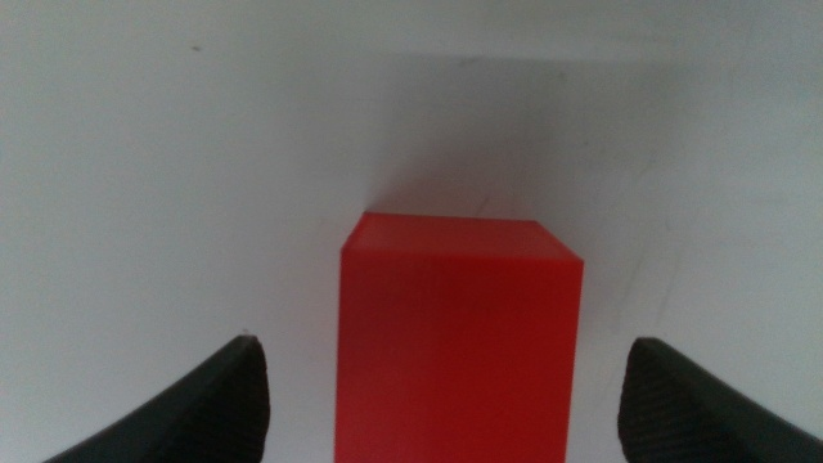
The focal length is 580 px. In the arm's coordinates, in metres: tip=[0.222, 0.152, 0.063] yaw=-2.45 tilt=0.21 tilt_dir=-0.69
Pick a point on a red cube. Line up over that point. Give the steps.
Red cube: pixel (458, 341)
Going straight down, the gripper lands at: (443, 380)
Gap right in the image ≈ 0.003 m
Gap up in the image ≈ 0.008 m
Image right, in the arm's axes = (cos(yaw), sin(yaw)) = (cos(-2.45), sin(-2.45)) = (-0.770, -0.638)
Image up, in the arm's axes = (-sin(yaw), cos(yaw)) = (0.638, -0.770)
Move = gap right × image right + gap up × image up = 0.003 × (-0.770, -0.638) + 0.008 × (0.638, -0.770) = (0.003, -0.008) m
Target = tip + move = (0.222, 0.152) + (0.003, -0.008) = (0.225, 0.144) m
Distance to move = √(0.003² + (-0.008)²) = 0.009 m
Already lined up (within 0.02 m)? 0.009 < 0.02, so yes
